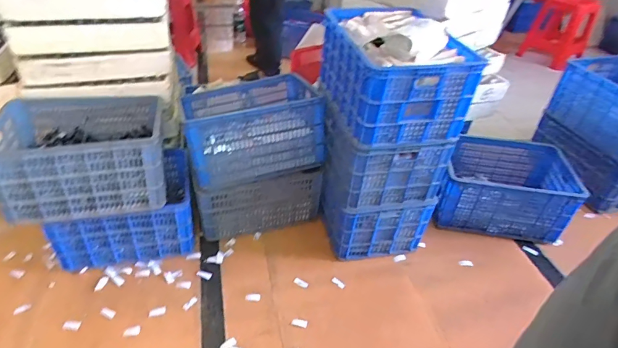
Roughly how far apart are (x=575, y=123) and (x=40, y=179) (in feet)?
6.493

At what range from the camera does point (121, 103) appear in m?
1.309

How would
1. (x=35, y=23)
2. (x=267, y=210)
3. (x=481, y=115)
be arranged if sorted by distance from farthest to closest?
1. (x=481, y=115)
2. (x=267, y=210)
3. (x=35, y=23)

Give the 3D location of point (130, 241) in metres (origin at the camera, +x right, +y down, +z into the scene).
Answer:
(-0.591, 0.223, 1.298)

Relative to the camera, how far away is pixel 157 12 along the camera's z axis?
1.208m

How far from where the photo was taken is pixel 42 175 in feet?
3.417

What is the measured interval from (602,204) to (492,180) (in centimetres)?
42.9

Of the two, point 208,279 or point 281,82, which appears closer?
point 208,279

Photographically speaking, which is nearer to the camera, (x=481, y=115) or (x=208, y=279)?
(x=208, y=279)

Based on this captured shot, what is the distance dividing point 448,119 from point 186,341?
1.009m

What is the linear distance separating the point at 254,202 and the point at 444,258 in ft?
2.319

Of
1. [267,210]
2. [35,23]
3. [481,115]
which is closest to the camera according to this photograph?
[35,23]

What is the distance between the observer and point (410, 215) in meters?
1.387

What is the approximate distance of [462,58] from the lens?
3.637ft

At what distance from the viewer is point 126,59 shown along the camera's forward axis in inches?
49.57

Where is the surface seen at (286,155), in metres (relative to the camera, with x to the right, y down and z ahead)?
(-0.079, -0.062, 1.352)

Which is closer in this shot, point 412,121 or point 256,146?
point 412,121

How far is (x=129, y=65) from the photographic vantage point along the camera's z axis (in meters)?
1.284

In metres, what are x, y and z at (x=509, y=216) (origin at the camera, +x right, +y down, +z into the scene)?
(0.732, 0.157, 1.531)

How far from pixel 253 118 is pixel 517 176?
116.4 centimetres

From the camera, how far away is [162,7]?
4.014 feet

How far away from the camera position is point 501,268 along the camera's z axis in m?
1.436

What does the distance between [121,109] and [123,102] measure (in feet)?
0.096
